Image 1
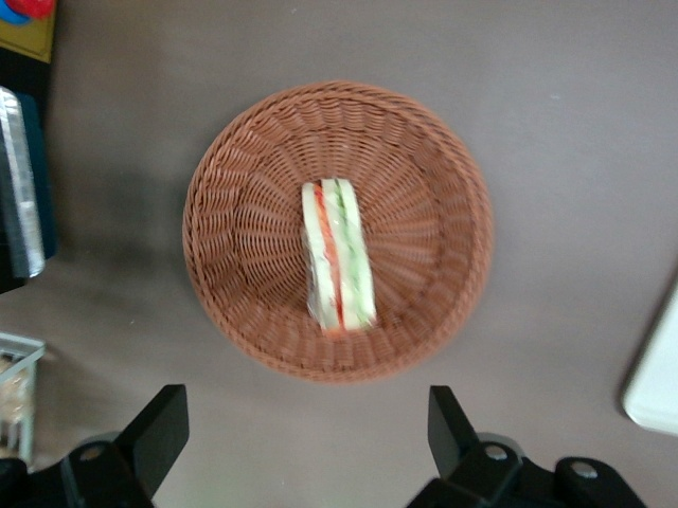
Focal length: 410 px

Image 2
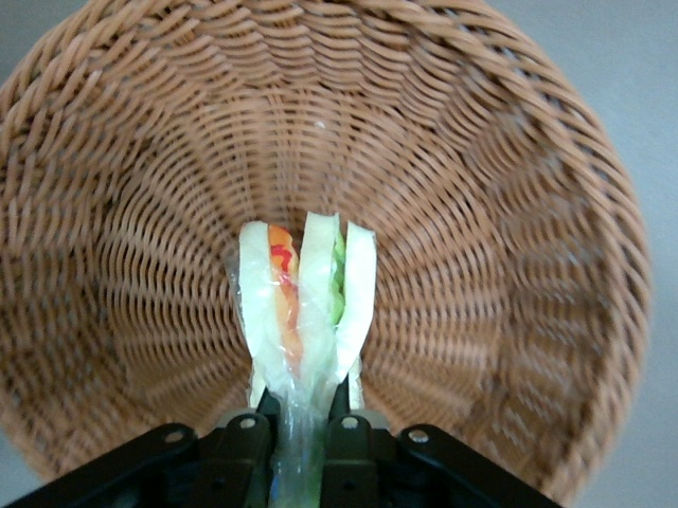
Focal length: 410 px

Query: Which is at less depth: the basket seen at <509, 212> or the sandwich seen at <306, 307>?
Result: That would be the sandwich.
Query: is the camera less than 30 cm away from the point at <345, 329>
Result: yes
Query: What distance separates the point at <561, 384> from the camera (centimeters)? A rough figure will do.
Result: It's 18 cm away.
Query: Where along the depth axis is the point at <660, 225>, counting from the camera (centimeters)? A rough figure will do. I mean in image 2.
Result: Roughly 20 cm from the viewpoint.
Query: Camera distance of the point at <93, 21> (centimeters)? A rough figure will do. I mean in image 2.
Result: That's 15 cm.
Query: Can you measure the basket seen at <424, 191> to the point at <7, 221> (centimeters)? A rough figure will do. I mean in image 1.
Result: That's roughly 37 cm.
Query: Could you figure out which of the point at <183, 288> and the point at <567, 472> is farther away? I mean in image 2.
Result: The point at <183, 288>, by depth.
